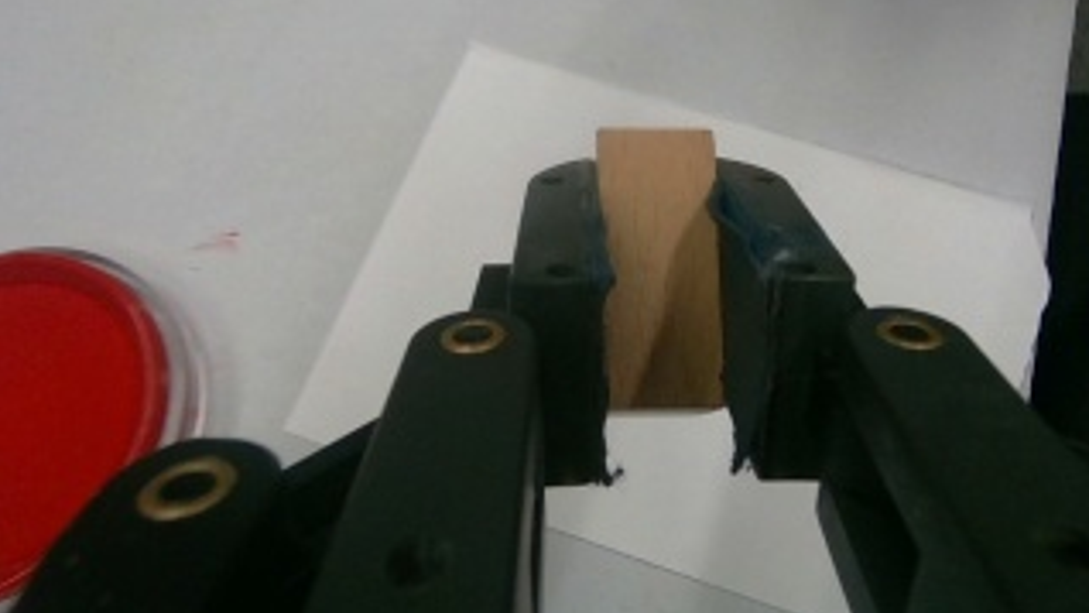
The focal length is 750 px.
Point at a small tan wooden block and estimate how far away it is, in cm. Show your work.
Pixel: (659, 265)
Edges: (654, 133), (666, 410)
Apparent size = sqrt((666 - 654)**2 + (410 - 133)**2) = 277 px
Actual size ~ 3.6 cm
Depth = focal length * actual size / apparent size = 750 * 3.6 / 277 = 9.7 cm
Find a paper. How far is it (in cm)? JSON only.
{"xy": [916, 231], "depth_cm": 18.4}
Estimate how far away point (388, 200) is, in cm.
19.0
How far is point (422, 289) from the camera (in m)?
0.181
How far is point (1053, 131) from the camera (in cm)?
19.3
